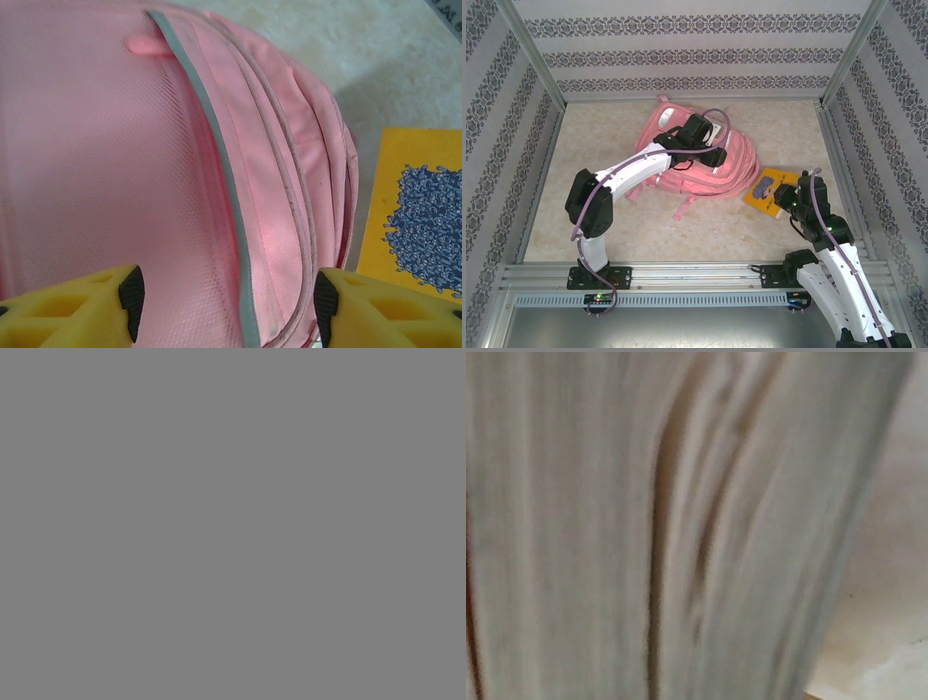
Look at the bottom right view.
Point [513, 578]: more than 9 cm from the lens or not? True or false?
false
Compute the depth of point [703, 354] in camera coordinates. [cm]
Estimated at 5.1 cm.
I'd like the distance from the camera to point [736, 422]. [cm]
It's 5.3 cm away.
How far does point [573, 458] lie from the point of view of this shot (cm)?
About 5.0 cm.
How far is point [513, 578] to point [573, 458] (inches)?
Close to 0.5 in.
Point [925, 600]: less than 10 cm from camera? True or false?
false
